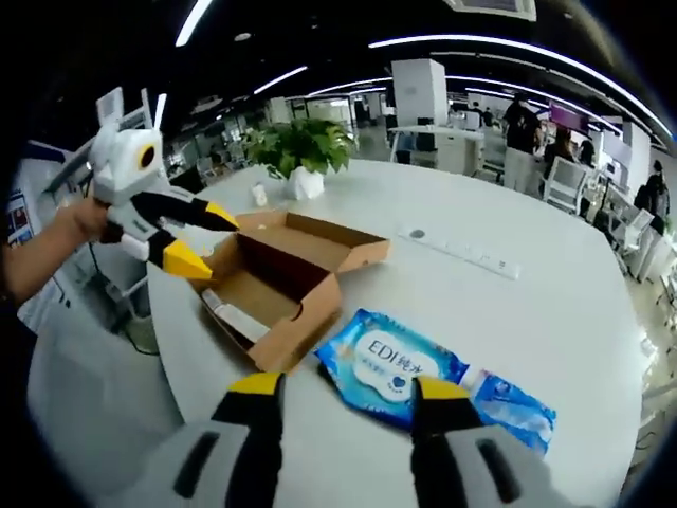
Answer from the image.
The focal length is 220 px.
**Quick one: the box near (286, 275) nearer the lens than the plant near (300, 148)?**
Yes

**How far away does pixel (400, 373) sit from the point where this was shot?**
23.7 centimeters

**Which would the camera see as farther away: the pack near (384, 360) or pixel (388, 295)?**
Pixel (388, 295)

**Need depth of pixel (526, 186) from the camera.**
185.7 centimeters

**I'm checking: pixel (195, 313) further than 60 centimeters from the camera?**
No

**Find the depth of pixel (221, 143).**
496.4 centimeters

